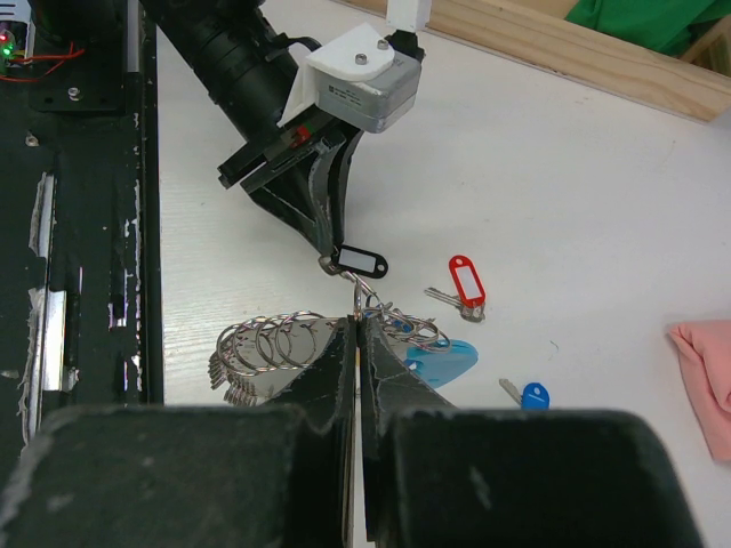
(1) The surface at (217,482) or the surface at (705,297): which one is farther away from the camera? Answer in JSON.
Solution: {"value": "surface at (705,297)"}
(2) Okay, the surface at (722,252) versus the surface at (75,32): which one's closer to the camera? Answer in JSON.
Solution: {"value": "surface at (75,32)"}
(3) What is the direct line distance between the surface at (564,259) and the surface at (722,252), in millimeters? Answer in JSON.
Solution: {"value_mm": 187}
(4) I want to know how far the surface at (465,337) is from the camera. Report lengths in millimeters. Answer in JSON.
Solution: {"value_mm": 358}
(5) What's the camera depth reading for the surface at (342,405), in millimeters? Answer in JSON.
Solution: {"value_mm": 78}
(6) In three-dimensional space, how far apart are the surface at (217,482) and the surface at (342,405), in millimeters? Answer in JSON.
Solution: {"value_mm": 49}
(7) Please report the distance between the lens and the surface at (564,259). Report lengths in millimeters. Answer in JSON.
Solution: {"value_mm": 409}
